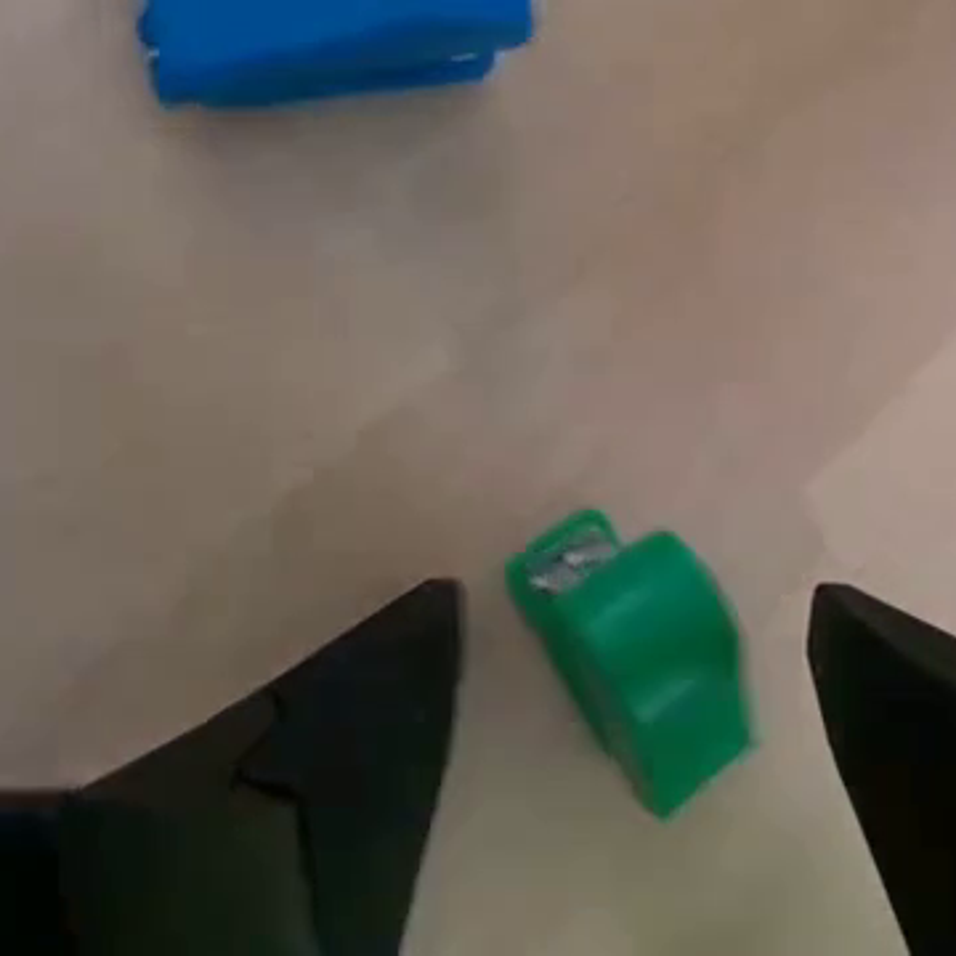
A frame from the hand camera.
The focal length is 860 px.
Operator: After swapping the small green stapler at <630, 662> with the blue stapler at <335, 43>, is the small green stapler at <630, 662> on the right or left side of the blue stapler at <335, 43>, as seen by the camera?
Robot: Left
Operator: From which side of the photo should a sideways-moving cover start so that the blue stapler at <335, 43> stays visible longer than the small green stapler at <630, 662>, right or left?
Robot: Right
